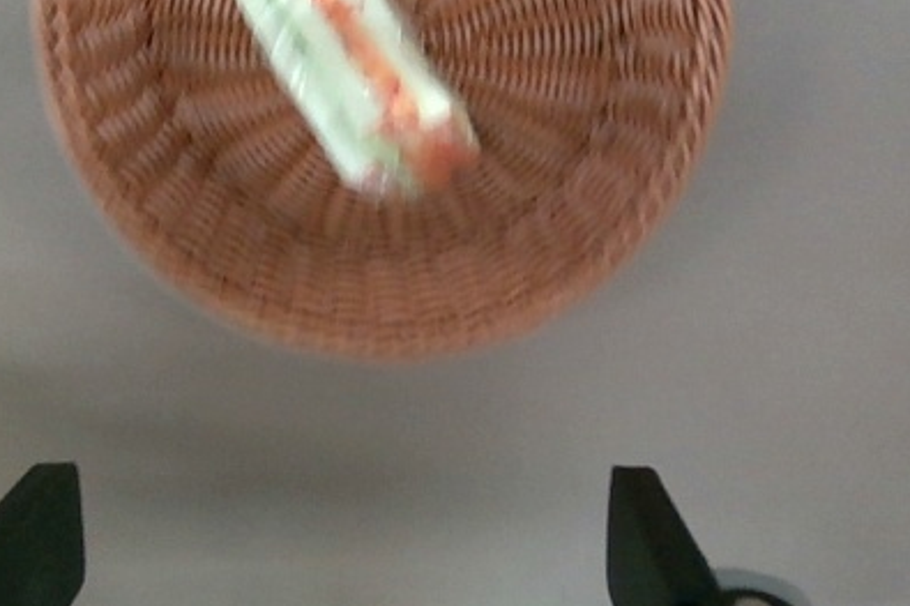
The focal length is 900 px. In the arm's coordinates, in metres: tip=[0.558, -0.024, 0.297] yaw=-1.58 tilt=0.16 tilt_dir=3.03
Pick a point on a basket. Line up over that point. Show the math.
Basket: pixel (597, 157)
Spot straight below the gripper: (389, 188)
Gap right in the picture ~ 0.095 m
Gap up in the picture ~ -0.021 m (as if seen from straight overhead; perspective puts the point's pixel above the landing spot)
Picture right, in the arm's axes = (cos(yaw), sin(yaw)) = (cos(-1.58), sin(-1.58)) = (-0.009, -1.000)
Picture up, in the arm's axes = (-sin(yaw), cos(yaw)) = (1.000, -0.009)
Move = gap right * picture right + gap up * picture up = 0.095 * (-0.009, -1.000) + (-0.021) * (1.000, -0.009) = (-0.022, -0.095) m
Target = tip + move = (0.558, -0.024) + (-0.022, -0.095) = (0.536, -0.119) m
Distance to move = sqrt((-0.022)**2 + (-0.095)**2) = 0.098 m
Already lined up (within 0.02 m)? 0.098 >= 0.02, so no
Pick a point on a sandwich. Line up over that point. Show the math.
Sandwich: pixel (349, 42)
Spot straight below the gripper: (389, 188)
Gap right in the picture ~ -0.014 m
Gap up in the picture ~ 0.048 m
Picture right, in the arm's axes = (cos(yaw), sin(yaw)) = (cos(-1.58), sin(-1.58)) = (-0.009, -1.000)
Picture up, in the arm's axes = (-sin(yaw), cos(yaw)) = (1.000, -0.009)
Move = gap right * picture right + gap up * picture up = -0.014 * (-0.009, -1.000) + 0.048 * (1.000, -0.009) = (0.048, 0.014) m
Target = tip + move = (0.558, -0.024) + (0.048, 0.014) = (0.606, -0.010) m
Distance to move = sqrt(0.048**2 + 0.014**2) = 0.050 m
Already lined up (within 0.02 m)? 0.050 >= 0.02, so no
